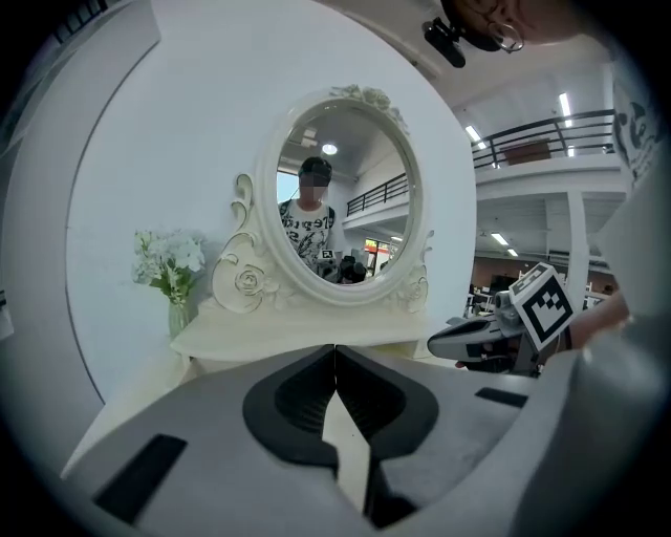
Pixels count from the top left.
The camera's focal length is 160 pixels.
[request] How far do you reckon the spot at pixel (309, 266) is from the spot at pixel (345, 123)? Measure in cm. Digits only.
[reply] 44.7
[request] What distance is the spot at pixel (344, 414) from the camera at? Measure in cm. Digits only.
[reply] 21.8
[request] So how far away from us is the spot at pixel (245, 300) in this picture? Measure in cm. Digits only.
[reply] 32.5
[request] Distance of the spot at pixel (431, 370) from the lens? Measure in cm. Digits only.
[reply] 6.5
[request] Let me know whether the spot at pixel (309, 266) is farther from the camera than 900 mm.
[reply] no
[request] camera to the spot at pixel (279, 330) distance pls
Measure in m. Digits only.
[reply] 0.318
